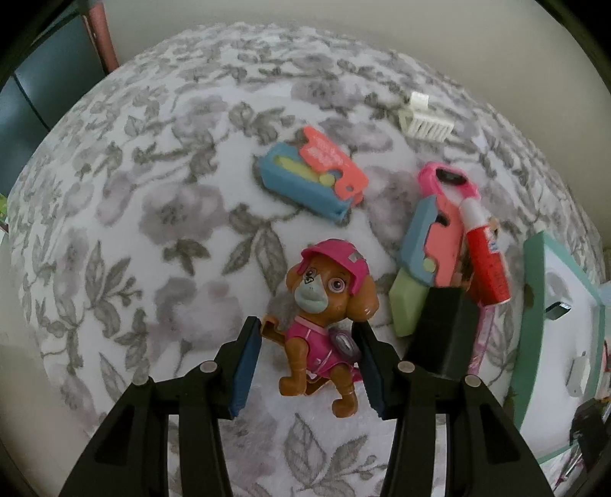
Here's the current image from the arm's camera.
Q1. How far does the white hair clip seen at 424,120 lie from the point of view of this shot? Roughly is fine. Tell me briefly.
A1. That's 17 cm.

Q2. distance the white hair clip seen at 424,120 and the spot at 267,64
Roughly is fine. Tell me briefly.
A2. Close to 23 cm.

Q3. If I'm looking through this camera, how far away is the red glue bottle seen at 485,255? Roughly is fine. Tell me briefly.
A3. 12 cm.

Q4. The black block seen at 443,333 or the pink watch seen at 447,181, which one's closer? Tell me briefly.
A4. The black block sits closer.

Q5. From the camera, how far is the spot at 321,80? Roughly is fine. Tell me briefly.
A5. Looks like 20 cm.

